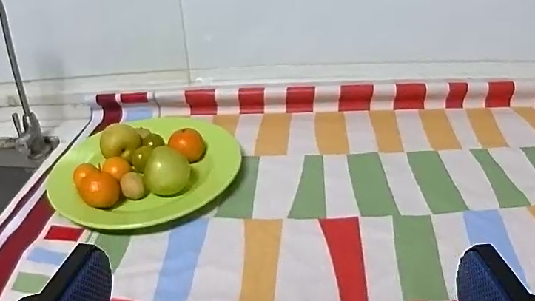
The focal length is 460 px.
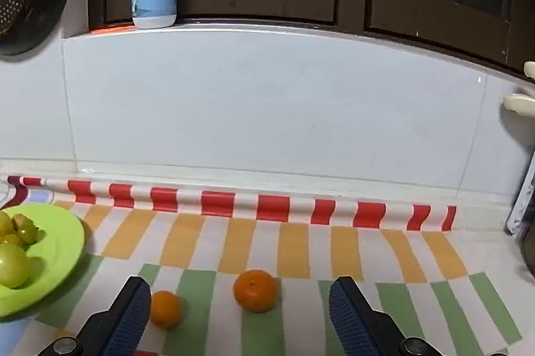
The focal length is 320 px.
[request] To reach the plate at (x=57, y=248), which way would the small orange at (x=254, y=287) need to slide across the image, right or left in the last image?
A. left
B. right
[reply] A
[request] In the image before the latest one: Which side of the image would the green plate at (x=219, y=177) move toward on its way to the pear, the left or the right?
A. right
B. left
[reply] B
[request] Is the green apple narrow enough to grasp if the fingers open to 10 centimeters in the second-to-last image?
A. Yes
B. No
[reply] A
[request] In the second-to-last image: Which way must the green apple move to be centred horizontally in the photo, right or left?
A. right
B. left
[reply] A
